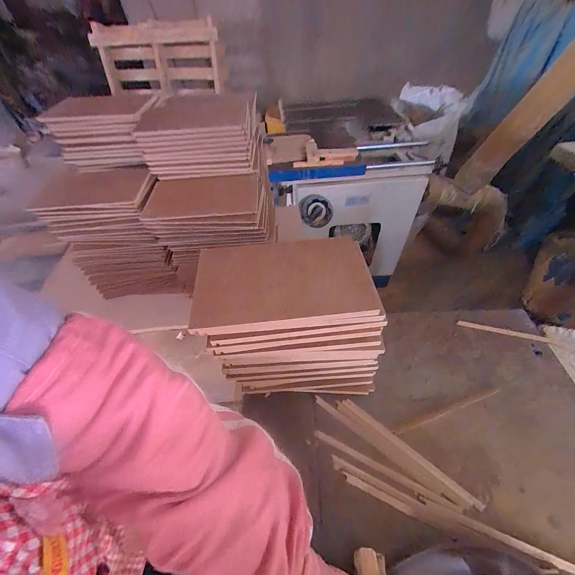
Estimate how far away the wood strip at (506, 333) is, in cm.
48.4
